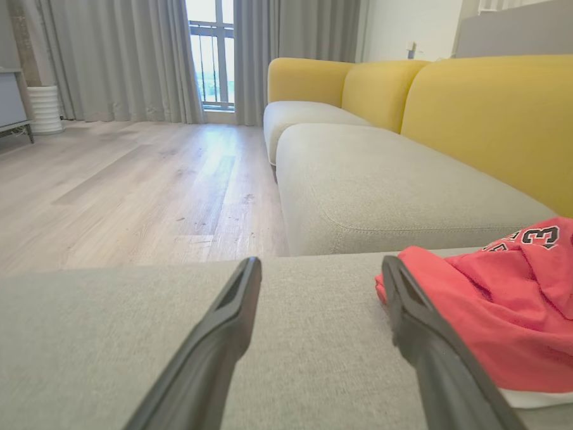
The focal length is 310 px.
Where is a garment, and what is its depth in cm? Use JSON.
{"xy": [547, 316], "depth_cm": 21.2}
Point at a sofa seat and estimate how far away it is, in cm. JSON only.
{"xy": [383, 183], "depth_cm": 67.3}
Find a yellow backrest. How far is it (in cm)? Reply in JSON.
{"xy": [566, 133], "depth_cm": 70.6}
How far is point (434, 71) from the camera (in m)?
1.306
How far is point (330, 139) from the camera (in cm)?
107.2
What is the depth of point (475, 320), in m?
0.199
